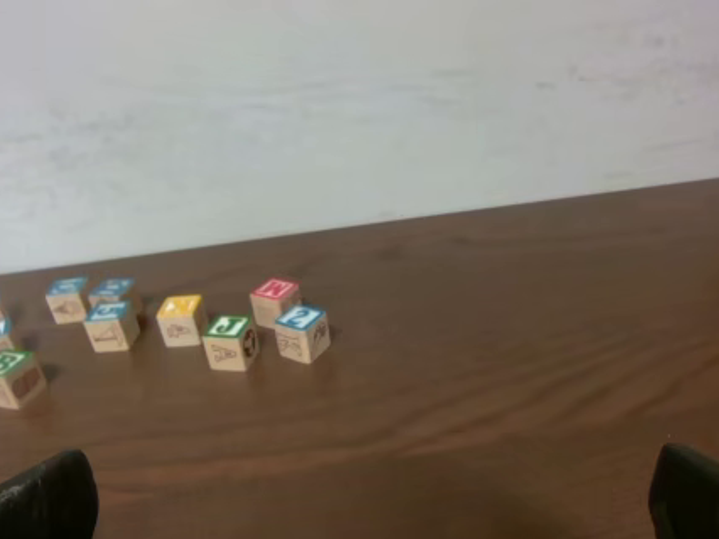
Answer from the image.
Prompt: Does the green block near (x=7, y=360) sit on the left-hand side of the gripper in this picture?
Response: Yep.

Prompt: Forward distance along the gripper's pointing direction, fingertips to the green block near (x=7, y=360)? (in inches) Digits only.
Response: 10.6

